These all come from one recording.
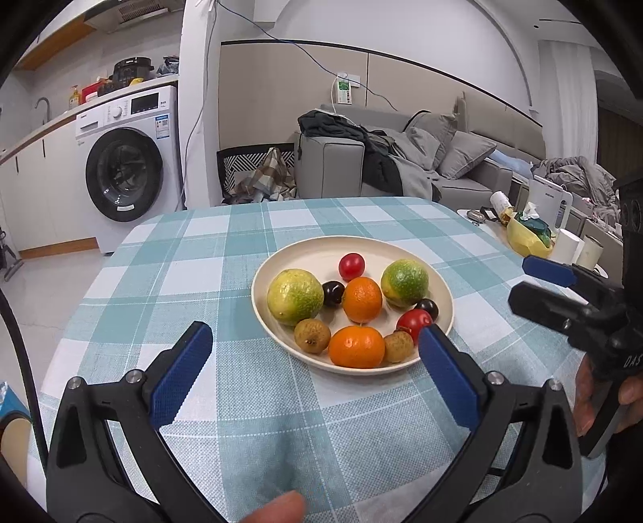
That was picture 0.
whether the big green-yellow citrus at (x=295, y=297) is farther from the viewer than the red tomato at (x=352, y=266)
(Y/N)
N
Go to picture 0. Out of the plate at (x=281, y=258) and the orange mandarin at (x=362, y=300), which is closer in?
The orange mandarin is in front.
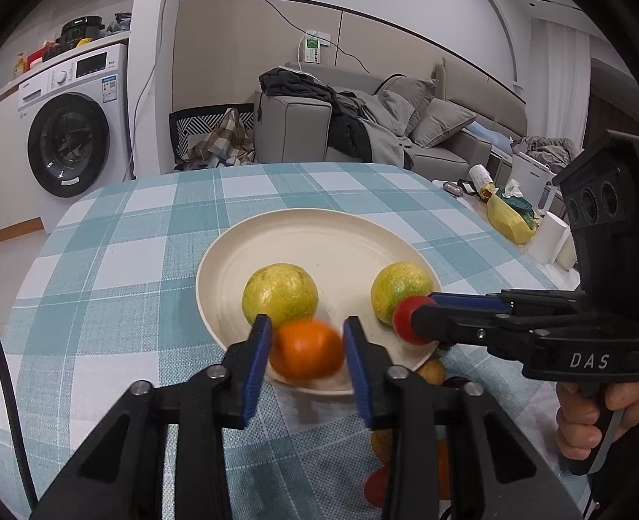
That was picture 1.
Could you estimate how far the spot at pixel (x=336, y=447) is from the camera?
The spot at pixel (x=336, y=447) sits about 12.1 cm away.
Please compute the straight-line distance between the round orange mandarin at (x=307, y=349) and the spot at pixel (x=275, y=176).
About 34.0 cm, straight-line.
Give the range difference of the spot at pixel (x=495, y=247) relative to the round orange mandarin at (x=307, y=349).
by 20.7 cm
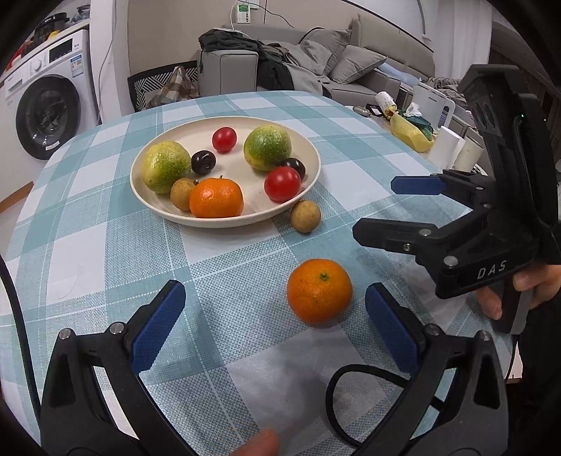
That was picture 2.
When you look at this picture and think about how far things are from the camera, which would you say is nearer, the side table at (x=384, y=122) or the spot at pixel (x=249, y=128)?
The nearer one is the spot at pixel (x=249, y=128).
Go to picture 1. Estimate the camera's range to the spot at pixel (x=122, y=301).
I'd say 17.0 cm.
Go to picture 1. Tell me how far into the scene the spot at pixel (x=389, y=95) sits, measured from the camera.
About 114.8 cm from the camera.
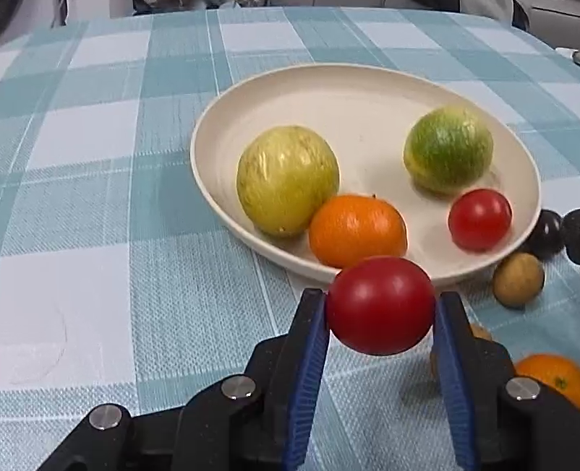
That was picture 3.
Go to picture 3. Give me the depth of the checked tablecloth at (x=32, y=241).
I'd estimate 20.8 cm.
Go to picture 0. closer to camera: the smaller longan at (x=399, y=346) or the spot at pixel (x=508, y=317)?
The smaller longan at (x=399, y=346), it seems.
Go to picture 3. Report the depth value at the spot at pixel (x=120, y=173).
Maybe 24.8 cm.
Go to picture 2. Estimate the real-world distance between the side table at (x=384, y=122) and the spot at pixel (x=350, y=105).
They're about 58.3 cm apart.
